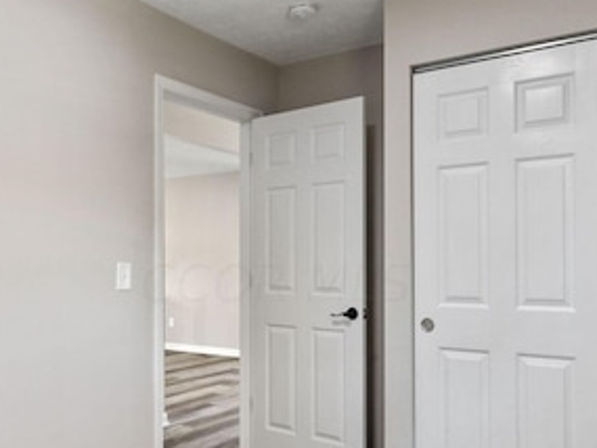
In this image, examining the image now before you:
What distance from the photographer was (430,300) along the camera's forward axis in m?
2.68

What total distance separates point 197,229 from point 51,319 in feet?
18.9

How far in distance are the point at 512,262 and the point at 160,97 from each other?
1.82 metres

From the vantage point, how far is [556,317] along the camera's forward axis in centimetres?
241

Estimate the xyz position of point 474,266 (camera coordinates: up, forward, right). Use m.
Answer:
(-0.19, 2.60, 0.74)

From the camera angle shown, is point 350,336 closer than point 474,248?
No

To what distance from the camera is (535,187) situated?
2.49m

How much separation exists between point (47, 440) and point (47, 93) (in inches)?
56.1

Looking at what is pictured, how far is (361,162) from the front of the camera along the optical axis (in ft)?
10.6

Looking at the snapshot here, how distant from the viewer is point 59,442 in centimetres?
244

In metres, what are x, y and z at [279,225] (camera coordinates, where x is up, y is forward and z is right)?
(-0.02, 3.50, -0.11)

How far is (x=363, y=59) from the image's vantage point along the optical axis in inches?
145

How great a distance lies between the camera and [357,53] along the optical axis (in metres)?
3.71

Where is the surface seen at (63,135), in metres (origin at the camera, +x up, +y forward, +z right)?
(0.36, 2.56, -0.99)

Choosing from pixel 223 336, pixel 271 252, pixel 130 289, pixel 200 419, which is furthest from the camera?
pixel 223 336

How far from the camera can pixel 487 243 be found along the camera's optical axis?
2.57m

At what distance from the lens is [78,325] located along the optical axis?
2565 millimetres

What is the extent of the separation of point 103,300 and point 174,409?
2.51m

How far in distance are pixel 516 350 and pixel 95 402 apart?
1.82 metres

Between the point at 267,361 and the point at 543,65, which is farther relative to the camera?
the point at 267,361

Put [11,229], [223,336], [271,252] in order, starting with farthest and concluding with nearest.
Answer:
[223,336], [271,252], [11,229]

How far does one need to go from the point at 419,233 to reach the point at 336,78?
4.70 ft

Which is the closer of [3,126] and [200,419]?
[3,126]
